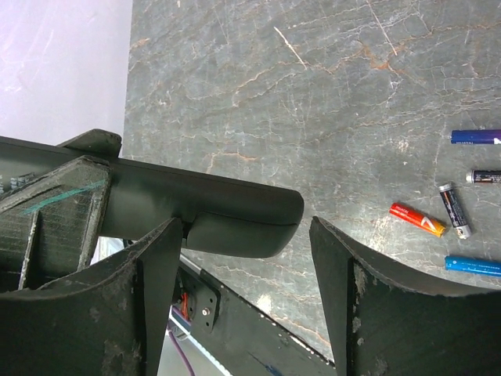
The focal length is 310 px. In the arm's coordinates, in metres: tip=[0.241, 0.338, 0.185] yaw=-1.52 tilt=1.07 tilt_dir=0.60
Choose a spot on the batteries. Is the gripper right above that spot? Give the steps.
Batteries: at (417, 219)
Where the gripper would land: (248, 225)
Error right in the image ≈ 0.034 m
Error up in the image ≈ -0.013 m
Image right, in the arm's axes = (cos(yaw), sin(yaw)) = (cos(-1.52), sin(-1.52)) = (0.051, -0.999)
Image up, in the arm's axes = (-sin(yaw), cos(yaw)) = (0.999, 0.051)
Move = error right × image right + error up × image up = 0.034 × (0.051, -0.999) + (-0.013) × (0.999, 0.051) = (-0.011, -0.035) m
New position = tip + move = (0.241, 0.338) + (-0.011, -0.035) = (0.230, 0.303) m
Length of the move = √((-0.011)² + (-0.035)²) = 0.037 m
Lined up (within 0.02 m)? 0.037 ≥ 0.02, so no
